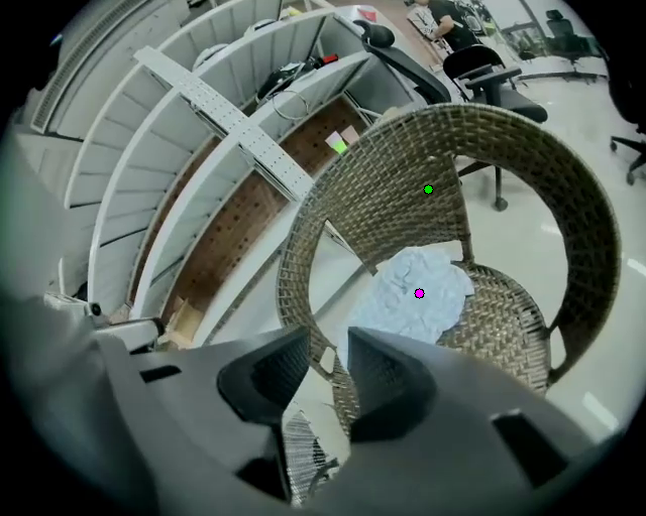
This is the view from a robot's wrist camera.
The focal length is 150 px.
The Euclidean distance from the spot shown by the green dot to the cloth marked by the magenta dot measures 19 centimetres.
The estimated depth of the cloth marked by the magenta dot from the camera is 25 centimetres.
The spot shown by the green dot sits 24 centimetres from the camera.
